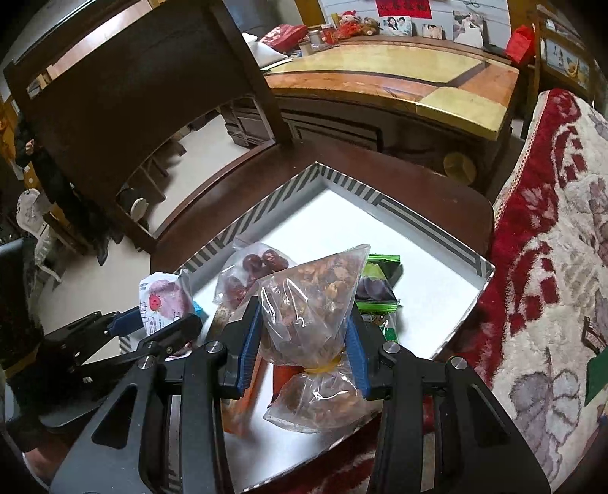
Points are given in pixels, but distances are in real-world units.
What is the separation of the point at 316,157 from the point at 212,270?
8.80 inches

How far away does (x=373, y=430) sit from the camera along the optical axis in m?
0.139

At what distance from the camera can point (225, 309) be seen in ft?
0.573

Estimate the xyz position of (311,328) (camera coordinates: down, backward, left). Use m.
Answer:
(0.034, -0.097, -0.004)

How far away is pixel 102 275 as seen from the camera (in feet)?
3.762

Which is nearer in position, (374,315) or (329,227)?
(374,315)

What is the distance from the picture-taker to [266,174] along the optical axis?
0.356 metres

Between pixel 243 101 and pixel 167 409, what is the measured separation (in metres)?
1.160

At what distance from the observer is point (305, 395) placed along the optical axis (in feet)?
0.283

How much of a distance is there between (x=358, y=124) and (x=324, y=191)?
385 mm

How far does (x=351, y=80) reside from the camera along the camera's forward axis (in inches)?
18.91

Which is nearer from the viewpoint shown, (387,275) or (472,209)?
(387,275)

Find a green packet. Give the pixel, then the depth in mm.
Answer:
(376, 288), 159 mm

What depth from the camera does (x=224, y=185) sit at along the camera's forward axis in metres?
0.379

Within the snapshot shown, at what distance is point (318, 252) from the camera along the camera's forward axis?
0.769 feet

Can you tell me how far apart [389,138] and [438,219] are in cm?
37.7

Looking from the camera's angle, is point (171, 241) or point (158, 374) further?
point (171, 241)

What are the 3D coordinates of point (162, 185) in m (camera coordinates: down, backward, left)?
(-0.472, -1.480, 1.038)
